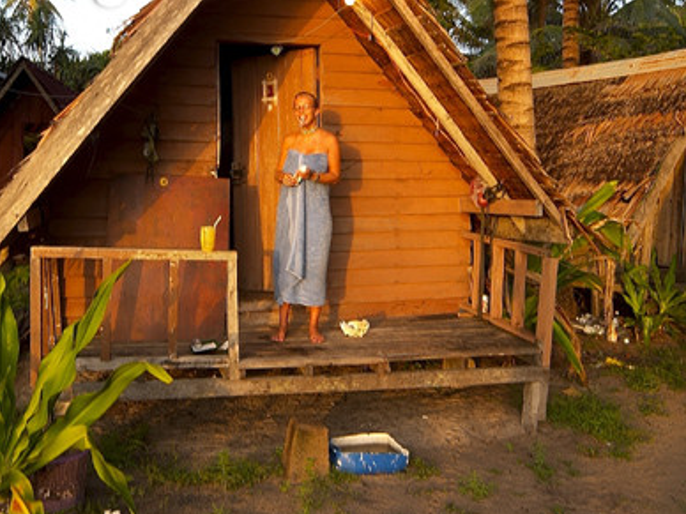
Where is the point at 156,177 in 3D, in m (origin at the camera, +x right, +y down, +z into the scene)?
(-1.63, -0.69, 5.58)

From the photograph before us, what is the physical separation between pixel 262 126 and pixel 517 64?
2857 mm

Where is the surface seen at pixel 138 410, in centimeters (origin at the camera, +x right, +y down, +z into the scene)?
(-175, 130, 564)

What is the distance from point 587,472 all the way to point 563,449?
14.8 inches

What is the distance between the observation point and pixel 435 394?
6462mm

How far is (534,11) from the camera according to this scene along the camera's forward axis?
20.9 meters

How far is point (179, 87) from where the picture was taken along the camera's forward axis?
5.70 meters

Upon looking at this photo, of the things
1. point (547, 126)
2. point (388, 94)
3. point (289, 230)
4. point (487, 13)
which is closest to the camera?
point (289, 230)

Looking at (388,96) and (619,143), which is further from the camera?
(619,143)

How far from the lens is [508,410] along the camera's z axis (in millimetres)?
6133

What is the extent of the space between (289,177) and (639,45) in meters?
18.0

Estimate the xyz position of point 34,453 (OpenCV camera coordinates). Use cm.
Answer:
(-167, 105, 353)

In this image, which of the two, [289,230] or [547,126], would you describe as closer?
[289,230]

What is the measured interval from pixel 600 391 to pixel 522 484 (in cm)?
238

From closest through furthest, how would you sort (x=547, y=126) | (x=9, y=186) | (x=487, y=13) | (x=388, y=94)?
(x=9, y=186)
(x=388, y=94)
(x=547, y=126)
(x=487, y=13)

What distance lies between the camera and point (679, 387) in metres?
7.06

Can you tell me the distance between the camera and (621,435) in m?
5.66

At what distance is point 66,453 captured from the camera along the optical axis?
3.81 meters

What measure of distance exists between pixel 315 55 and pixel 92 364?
343 centimetres

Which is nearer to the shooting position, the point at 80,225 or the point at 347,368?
the point at 80,225

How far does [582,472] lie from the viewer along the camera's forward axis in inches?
198

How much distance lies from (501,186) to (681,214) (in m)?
5.81

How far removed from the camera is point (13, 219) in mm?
4056
